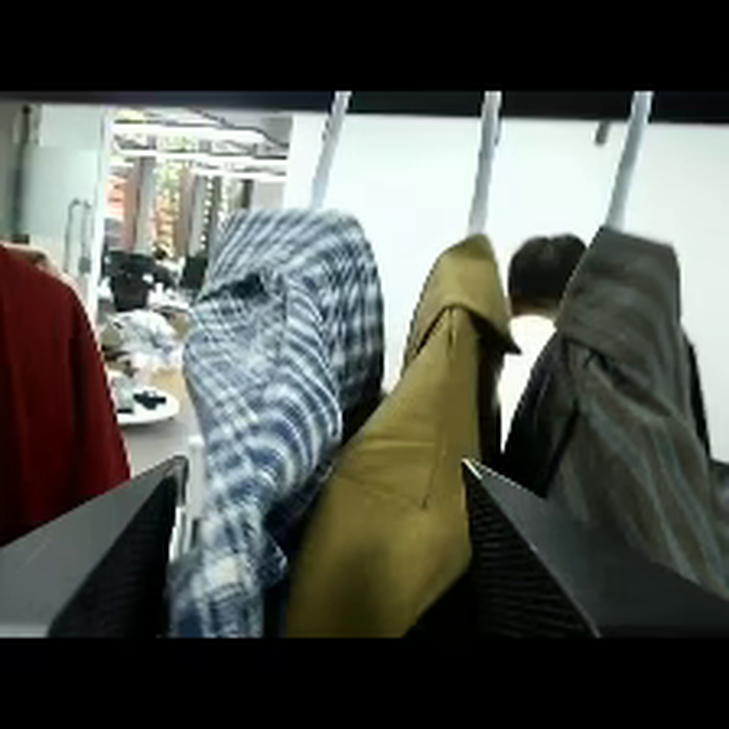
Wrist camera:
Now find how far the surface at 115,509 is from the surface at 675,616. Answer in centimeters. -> about 8.9 cm
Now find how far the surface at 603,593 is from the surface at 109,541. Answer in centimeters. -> about 7.5 cm
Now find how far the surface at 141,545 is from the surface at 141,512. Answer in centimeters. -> about 0.6 cm
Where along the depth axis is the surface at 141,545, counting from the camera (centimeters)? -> about 13.3 cm
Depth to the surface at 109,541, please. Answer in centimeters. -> about 11.9 cm
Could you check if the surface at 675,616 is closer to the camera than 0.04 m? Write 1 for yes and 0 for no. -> 0
